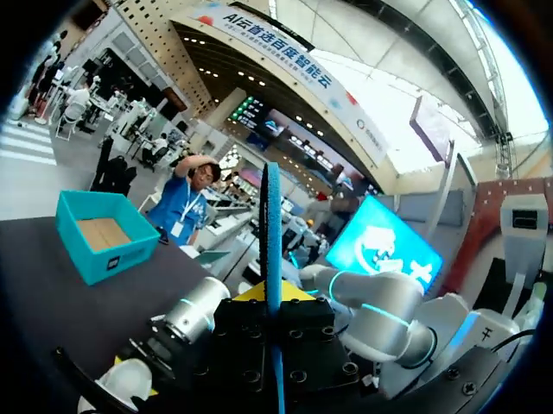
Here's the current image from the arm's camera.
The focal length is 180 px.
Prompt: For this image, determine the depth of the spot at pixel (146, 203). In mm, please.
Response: about 2123 millimeters

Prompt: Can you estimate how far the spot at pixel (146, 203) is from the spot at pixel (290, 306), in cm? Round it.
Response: about 274 centimeters

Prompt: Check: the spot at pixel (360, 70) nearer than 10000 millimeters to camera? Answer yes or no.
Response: yes

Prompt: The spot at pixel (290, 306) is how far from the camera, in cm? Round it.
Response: about 8 centimeters

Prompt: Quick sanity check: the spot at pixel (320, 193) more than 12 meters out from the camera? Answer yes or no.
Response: no

